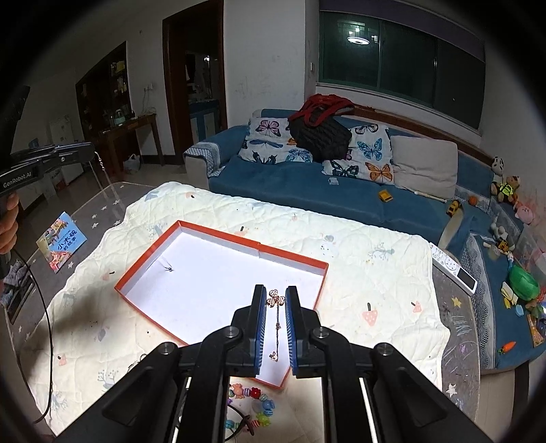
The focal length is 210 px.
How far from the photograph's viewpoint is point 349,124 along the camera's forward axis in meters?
1.355

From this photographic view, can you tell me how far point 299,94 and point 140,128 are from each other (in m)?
2.166

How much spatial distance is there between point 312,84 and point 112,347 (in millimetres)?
2279

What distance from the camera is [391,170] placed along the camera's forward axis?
1303 millimetres

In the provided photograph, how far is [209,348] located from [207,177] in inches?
54.12

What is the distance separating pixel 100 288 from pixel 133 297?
9.5cm

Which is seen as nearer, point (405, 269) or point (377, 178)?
point (405, 269)

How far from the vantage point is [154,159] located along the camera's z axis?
8.058 feet

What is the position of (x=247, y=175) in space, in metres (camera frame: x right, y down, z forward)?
(-0.172, -0.387, 1.330)

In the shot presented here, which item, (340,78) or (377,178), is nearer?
(377,178)

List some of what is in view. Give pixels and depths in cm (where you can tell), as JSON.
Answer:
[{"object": "colourful bead bracelet", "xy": [256, 405]}, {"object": "picture book", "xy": [61, 242]}, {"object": "remote", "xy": [452, 264], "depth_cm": 31.1}, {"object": "rose-gold clover necklace", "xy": [277, 327]}, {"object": "orange-rimmed white box", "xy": [181, 224], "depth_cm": 38.7}]

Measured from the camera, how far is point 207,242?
0.374 meters

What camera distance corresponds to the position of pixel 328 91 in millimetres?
1735

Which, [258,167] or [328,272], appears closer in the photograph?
[328,272]

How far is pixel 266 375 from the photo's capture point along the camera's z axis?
0.203 meters

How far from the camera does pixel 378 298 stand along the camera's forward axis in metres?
0.278

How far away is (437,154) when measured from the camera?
1.111 metres

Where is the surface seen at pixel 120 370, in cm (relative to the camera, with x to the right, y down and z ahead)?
(-21.4, 19.0, 18.5)
